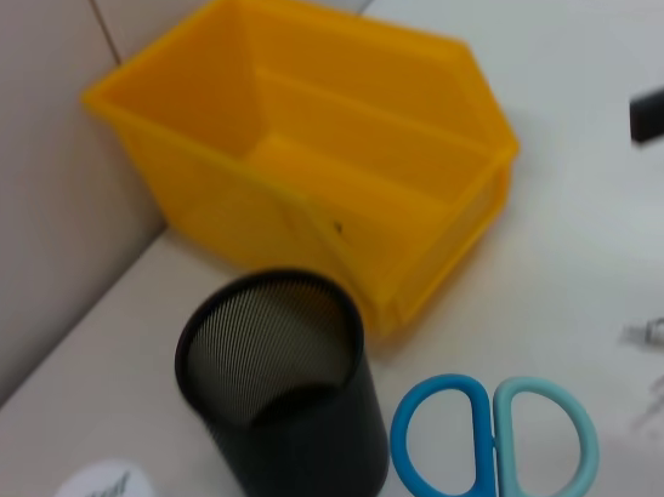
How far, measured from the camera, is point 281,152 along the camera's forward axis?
56.9 cm

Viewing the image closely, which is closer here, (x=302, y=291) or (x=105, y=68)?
(x=302, y=291)

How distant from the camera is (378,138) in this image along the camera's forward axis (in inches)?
19.62

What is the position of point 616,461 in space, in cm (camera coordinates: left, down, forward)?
(-13.8, 10.3, 36.4)

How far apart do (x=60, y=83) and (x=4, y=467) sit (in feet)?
0.737

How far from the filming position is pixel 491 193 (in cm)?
43.7

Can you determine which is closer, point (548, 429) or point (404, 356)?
point (548, 429)

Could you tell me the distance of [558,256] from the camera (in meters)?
0.455

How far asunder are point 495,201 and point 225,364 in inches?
7.54

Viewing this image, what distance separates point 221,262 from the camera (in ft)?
1.658

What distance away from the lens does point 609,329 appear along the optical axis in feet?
1.360

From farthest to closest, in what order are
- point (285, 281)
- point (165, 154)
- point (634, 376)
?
1. point (165, 154)
2. point (634, 376)
3. point (285, 281)

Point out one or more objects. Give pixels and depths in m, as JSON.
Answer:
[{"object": "trash can", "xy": [311, 180], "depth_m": 0.542}, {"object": "pen holder", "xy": [279, 390], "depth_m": 0.407}]

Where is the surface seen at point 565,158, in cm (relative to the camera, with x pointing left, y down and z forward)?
(-16.0, -6.2, 51.2)

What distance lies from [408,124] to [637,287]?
0.168 m

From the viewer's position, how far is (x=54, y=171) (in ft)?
1.476

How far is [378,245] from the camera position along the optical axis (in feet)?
1.597

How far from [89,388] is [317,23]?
26.7 cm
